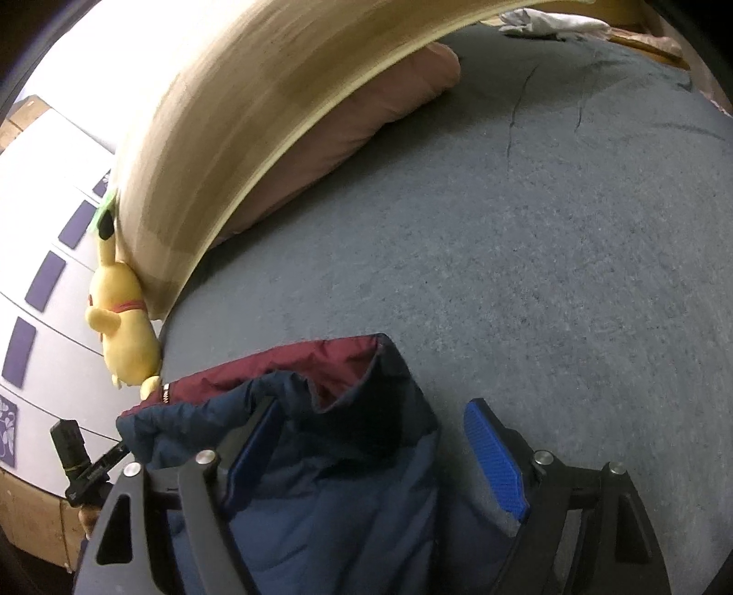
which of the spot at pixel (492,313) and the spot at pixel (500,491) does the camera see from farther away the spot at pixel (492,313)
How far away does the spot at pixel (143,266) sit from the point where this was shot in cm? ~43.7 cm
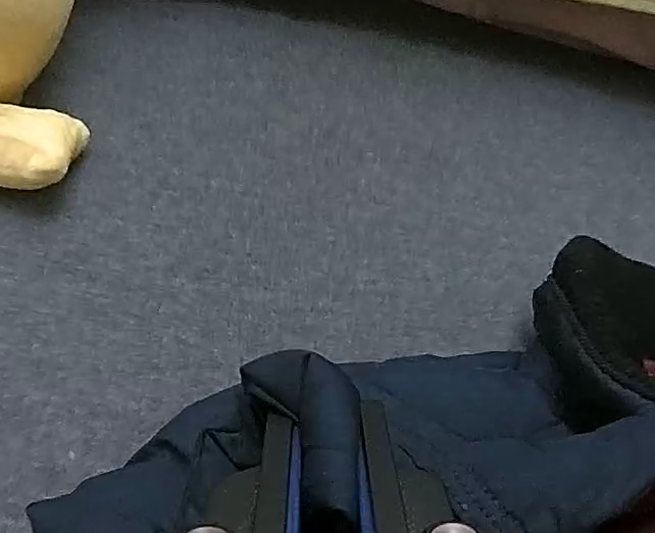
which of the spot at pixel (127,80) and the spot at pixel (140,280) does the camera see from farther away the spot at pixel (127,80)
How far away does the spot at pixel (405,290) sit from the point where this was shot in cm? ~29.1 cm
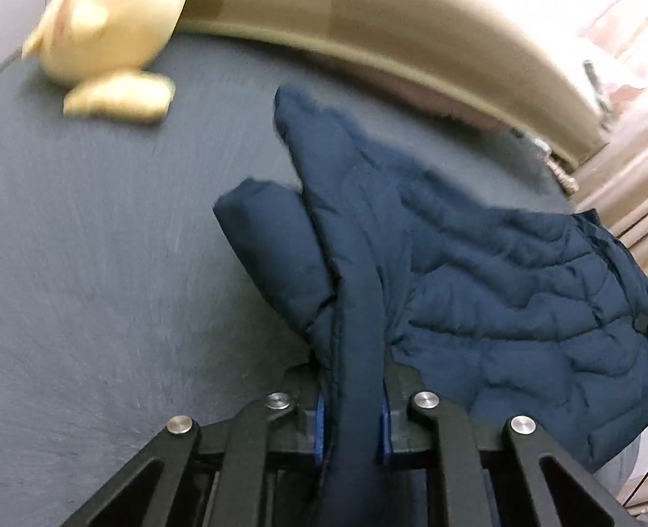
which of the spot at pixel (215,249) and the spot at pixel (579,79) does the camera see from farther away the spot at pixel (579,79)
How far away does the spot at pixel (474,298) sit from the point where this was shot in cm? ~17.2 cm
